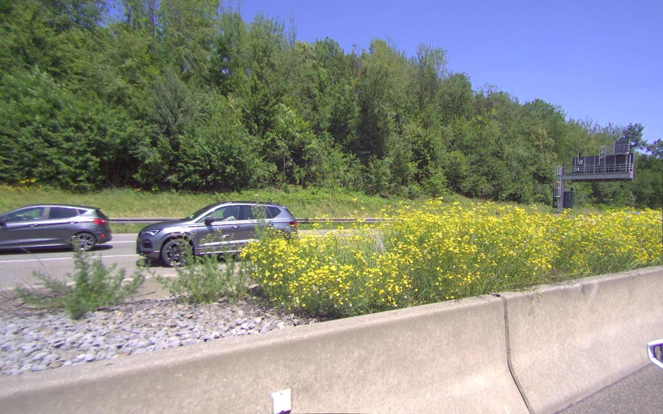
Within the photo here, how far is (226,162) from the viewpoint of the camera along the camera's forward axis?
26.5 m

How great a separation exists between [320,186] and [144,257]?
27.2 meters

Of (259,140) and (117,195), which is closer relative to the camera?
(117,195)

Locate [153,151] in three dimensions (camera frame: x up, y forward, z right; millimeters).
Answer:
(3991, 24362, -12952)

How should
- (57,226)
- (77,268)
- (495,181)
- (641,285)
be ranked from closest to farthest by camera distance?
1. (641,285)
2. (77,268)
3. (57,226)
4. (495,181)

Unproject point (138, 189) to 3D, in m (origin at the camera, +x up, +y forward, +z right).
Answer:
(1.43, 25.03, -14.39)

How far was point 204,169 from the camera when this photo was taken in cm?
2866

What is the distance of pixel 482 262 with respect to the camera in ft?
9.02

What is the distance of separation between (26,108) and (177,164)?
29.8 ft

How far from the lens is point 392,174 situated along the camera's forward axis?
131 feet

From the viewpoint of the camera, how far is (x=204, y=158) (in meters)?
26.1

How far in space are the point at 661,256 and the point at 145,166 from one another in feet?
99.5

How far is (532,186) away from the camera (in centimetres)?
5782

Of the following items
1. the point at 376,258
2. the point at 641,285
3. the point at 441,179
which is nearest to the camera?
the point at 376,258

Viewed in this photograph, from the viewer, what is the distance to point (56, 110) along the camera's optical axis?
73.0 feet

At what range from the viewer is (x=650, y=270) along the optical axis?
13.0 ft

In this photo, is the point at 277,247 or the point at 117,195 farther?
the point at 117,195

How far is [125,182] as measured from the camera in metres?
26.6

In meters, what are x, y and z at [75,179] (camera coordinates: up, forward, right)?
(1.92, 22.27, -16.97)

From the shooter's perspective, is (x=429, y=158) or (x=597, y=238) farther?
(x=429, y=158)

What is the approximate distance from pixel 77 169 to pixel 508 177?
52824mm

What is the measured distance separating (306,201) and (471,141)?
103 feet

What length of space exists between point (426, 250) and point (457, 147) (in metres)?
49.5
